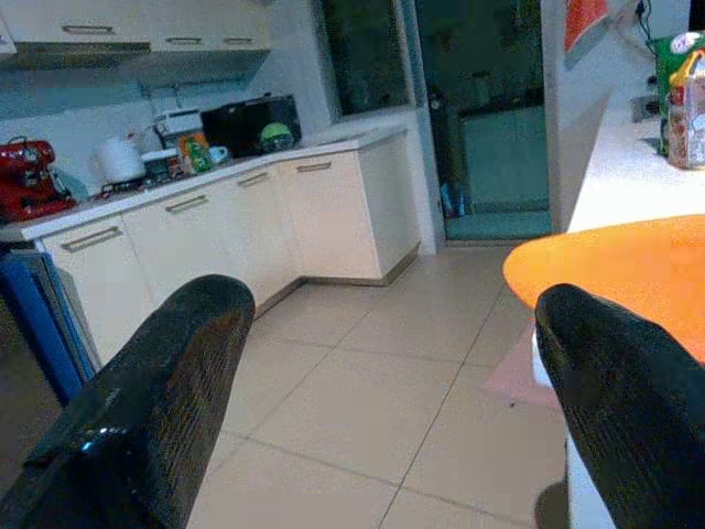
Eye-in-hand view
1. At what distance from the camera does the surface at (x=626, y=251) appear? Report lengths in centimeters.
37.2 cm
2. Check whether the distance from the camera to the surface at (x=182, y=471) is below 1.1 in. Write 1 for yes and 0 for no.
0
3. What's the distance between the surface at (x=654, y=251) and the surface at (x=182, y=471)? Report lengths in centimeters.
40.3 cm
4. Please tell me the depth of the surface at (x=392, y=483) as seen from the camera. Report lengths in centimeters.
106.5 cm
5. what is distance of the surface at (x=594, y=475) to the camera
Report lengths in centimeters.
8.0 cm
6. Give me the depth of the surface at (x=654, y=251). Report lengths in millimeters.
363 mm
